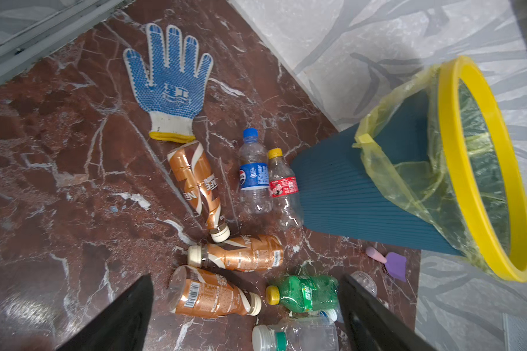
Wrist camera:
If the gripper visits the blue-dotted glove and then comes home, is the outward part of the trip rightward as seen from the wrist camera? no
In a top-to-bottom list of what's in the photo, would the brown bottle @ 202,294 be placed after the blue-dotted glove? yes
If the goal is to get the blue-dotted glove nearer the photo's vertical midline, should I tap its right or left side? left
Which edge of the image, right or left, is the gripper closer to than the brown bottle @ 202,294 is? right
